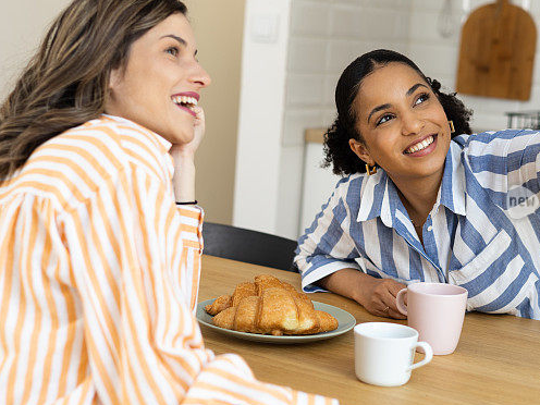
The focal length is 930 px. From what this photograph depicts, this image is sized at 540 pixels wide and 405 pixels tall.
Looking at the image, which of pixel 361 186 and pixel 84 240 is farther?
pixel 361 186

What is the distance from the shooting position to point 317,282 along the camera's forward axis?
1.74 meters

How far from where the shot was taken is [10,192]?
1069mm

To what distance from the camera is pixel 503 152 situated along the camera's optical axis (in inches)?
64.3

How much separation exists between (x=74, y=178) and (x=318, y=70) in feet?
7.72

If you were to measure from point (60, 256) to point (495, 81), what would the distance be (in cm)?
277

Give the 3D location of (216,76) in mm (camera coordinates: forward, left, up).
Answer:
(4328, 249, 583)

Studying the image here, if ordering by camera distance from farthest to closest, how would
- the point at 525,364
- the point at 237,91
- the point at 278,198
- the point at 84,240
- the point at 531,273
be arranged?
the point at 237,91 > the point at 278,198 > the point at 531,273 > the point at 525,364 > the point at 84,240

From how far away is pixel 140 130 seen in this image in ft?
3.61

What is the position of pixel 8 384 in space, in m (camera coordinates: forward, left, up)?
(1.03, 0.28, -0.20)

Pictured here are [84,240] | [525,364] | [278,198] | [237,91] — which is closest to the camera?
[84,240]

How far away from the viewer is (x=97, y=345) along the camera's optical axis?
0.98 metres

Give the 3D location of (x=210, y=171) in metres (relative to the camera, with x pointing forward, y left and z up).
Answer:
(4.37, 0.28, 0.15)

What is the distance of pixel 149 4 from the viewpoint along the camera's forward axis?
1243 mm

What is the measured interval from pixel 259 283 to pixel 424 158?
0.40 metres

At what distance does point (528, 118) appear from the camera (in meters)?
3.39

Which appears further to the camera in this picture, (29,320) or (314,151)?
(314,151)

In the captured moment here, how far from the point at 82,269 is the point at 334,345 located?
19.2 inches

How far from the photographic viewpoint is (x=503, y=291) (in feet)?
5.21

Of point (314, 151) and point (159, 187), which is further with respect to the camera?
point (314, 151)

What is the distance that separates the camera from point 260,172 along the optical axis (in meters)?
3.25

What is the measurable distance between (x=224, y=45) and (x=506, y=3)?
1.43 meters

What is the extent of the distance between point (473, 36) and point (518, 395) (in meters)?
2.56
